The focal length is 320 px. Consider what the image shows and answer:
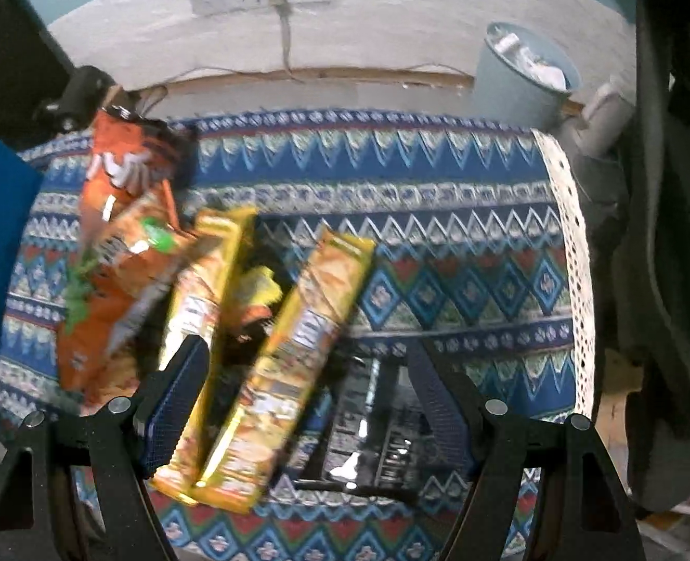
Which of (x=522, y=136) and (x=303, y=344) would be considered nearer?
(x=303, y=344)

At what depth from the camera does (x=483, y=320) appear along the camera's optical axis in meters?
0.237

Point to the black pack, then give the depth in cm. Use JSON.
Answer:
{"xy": [369, 422], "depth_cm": 19.3}

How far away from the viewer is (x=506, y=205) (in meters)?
0.247

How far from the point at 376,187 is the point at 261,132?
0.118 metres

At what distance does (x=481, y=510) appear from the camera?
46mm

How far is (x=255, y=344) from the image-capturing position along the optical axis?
22.5 cm

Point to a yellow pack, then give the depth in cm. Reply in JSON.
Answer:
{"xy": [301, 339], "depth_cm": 20.8}

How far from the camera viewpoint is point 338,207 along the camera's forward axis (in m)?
0.267

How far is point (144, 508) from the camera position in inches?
1.58

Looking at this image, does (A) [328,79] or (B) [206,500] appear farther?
(A) [328,79]

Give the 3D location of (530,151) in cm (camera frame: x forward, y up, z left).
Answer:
(25.4, 11.9, -18.3)

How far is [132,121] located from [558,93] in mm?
695

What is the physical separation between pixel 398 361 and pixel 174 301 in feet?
0.551

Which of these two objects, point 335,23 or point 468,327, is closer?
point 468,327

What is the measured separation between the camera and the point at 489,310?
0.238 m

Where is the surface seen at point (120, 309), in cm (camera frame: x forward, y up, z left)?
(18.2, -2.3, 15.4)

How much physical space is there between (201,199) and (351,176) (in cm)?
13.9

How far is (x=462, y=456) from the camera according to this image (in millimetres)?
68

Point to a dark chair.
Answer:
(676,235)
